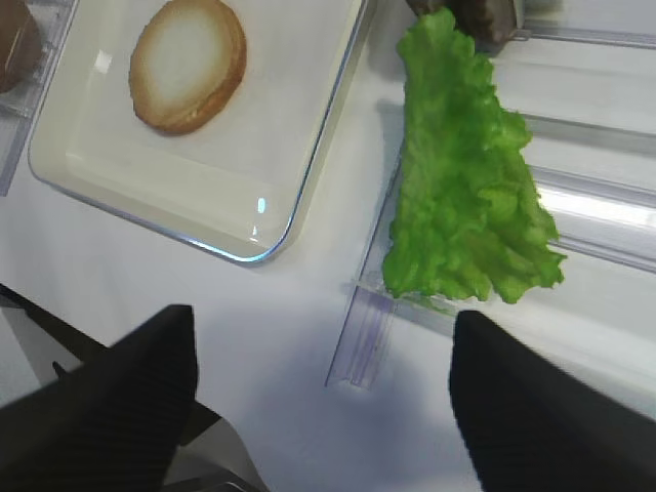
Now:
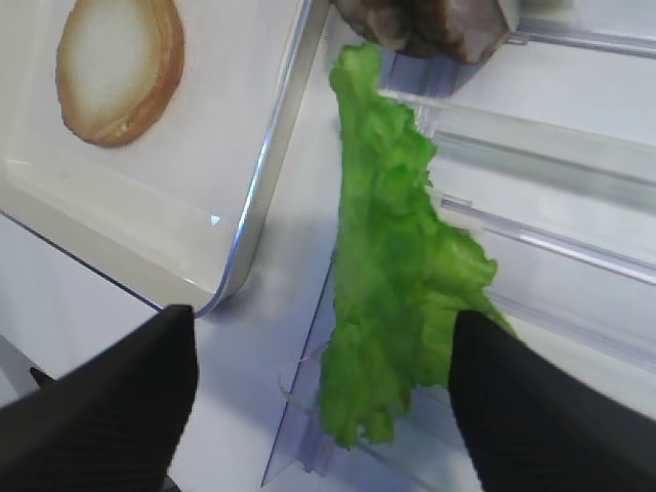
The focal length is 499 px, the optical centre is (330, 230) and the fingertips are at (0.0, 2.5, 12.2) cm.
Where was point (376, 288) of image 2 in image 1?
[447, 171]
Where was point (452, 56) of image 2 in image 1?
[482, 35]
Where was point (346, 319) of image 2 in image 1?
[417, 211]
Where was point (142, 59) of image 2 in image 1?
[214, 59]
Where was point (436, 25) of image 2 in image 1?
[477, 4]
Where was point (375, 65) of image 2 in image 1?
[449, 21]
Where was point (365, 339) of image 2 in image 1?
[437, 213]
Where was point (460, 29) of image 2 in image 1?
[492, 10]
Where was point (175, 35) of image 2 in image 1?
[242, 41]
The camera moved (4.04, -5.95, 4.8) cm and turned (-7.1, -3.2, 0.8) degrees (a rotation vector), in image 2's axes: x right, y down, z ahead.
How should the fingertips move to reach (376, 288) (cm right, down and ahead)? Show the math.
In image 1: (447, 171)
Lens distortion: small
Without the rotation = (447, 171) rotated by (7.1, 3.2, -0.8) degrees = (479, 104)
Disparity in y = 104 - 288 = -184 px
Pixels from centre = 104 - 230 = -126 px
Depth = (focal length * move down - pixels from centre * move ahead) / disparity = (499 * (-5.95) - (-126) * 4.8) / (-184) = (-2969.05 - (-604.8)) / (-184) = -2364.25 / (-184) = 12.8 cm
Right of the camera = (x - centre x) * depth / focal length = (376 - 330) * 12.8 / 499 = 1.2 cm
Down from the camera = (y - centre y) * depth / focal length = (288 - 230) * 12.8 / 499 = 1.5 cm
Offset = (right, down, depth) - fingertips = (1.2, 1.5, 12.8) - (0.0, 2.5, 12.2) = (1.2, -1.0, 0.6) cm
Would the fingertips close on that exact spot? maybe
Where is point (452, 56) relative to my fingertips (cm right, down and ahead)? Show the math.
In image 1: (482, 35)
Lens distortion: small
Without the rotation = (482, 35) rotated by (7.1, 3.2, -0.8) degrees = (520, -48)
Disparity in y = -48 - 56 = -104 px
Pixels from centre = -48 - 230 = -278 px
Depth = (focal length * move down - pixels from centre * move ahead) / disparity = (499 * (-5.95) - (-278) * 4.8) / (-104) = (-2969.05 - (-1334.4)) / (-104) = -1634.65 / (-104) = 15.7 cm
Right of the camera = (x - centre x) * depth / focal length = (452 - 330) * 15.7 / 499 = 3.8 cm
Down from the camera = (y - centre y) * depth / focal length = (56 - 230) * 15.7 / 499 = -5.5 cm
Offset = (right, down, depth) - fingertips = (3.8, -5.5, 15.7) - (0.0, 2.5, 12.2) = (3.8, -8.0, 3.5) cm
Would the fingertips close on that exact spot? no
